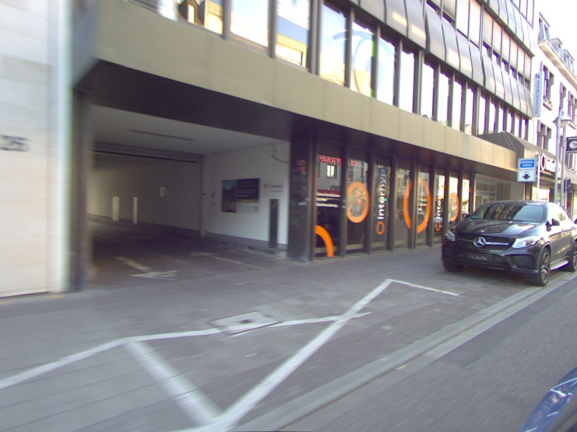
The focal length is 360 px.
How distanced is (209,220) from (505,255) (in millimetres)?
8596

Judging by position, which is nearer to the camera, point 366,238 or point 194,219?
point 366,238

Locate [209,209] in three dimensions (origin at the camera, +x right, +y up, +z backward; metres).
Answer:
(-2.73, 0.21, -12.21)

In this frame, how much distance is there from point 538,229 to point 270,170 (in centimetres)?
625

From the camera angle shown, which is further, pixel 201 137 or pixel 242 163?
pixel 242 163

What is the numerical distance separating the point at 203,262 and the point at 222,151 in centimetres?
457

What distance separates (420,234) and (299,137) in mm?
7196

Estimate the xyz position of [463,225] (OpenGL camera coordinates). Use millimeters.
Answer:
(3882, -195, -8144)

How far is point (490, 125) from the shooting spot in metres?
16.8

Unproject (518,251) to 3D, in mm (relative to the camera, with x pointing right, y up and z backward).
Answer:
(4482, -668, -7188)

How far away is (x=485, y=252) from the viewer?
757 cm

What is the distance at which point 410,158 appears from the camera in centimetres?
1244

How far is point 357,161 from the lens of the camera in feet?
40.2

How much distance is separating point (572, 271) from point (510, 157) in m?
6.10

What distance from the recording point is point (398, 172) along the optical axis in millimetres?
12776

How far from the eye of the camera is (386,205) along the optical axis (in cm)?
1169

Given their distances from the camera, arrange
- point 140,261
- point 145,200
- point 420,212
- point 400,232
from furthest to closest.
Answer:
1. point 145,200
2. point 420,212
3. point 400,232
4. point 140,261

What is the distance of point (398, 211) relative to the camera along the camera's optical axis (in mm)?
12758

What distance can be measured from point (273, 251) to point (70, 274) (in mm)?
4954

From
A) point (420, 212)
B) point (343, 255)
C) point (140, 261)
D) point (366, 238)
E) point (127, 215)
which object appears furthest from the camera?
point (127, 215)

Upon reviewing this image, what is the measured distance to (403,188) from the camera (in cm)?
1264

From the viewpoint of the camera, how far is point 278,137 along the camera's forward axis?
9.39 m

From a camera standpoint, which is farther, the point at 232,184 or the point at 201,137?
the point at 232,184
